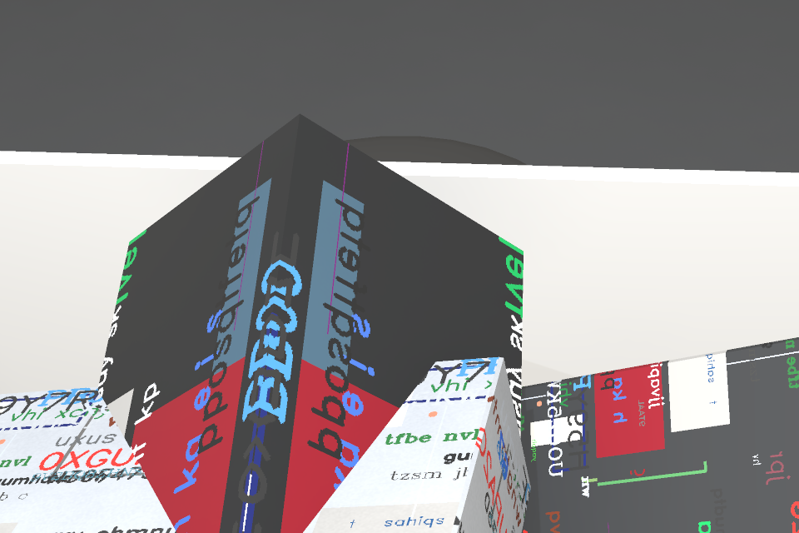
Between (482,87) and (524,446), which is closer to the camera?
(524,446)

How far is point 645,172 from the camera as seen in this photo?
0.39 m

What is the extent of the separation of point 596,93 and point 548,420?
1.227 feet

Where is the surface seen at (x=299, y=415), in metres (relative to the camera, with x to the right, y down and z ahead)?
(-0.021, 0.031, 0.297)

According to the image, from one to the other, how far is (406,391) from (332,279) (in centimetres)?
3.0

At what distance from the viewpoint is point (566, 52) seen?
0.72m

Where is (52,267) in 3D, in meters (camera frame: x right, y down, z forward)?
(-0.106, 0.000, 0.446)

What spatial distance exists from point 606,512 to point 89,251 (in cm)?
18.8

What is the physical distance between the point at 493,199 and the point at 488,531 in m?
0.12

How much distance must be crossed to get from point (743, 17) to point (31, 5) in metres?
0.38

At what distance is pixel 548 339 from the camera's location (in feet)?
1.44

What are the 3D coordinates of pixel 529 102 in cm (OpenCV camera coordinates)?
(6.2, -7.8, 69.5)

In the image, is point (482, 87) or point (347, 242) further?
point (482, 87)

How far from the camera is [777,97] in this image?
68.4cm

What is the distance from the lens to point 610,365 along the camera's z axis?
0.44 metres

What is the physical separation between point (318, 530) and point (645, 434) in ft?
0.28

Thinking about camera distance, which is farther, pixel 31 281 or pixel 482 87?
pixel 482 87

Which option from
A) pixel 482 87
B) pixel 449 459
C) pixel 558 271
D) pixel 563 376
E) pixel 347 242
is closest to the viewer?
pixel 449 459

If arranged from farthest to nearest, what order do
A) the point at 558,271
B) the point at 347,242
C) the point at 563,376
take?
1. the point at 563,376
2. the point at 558,271
3. the point at 347,242

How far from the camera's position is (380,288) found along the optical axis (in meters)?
0.33

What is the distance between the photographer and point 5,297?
0.46 meters

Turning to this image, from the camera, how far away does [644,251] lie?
0.41m

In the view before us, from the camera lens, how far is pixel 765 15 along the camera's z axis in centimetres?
73.2
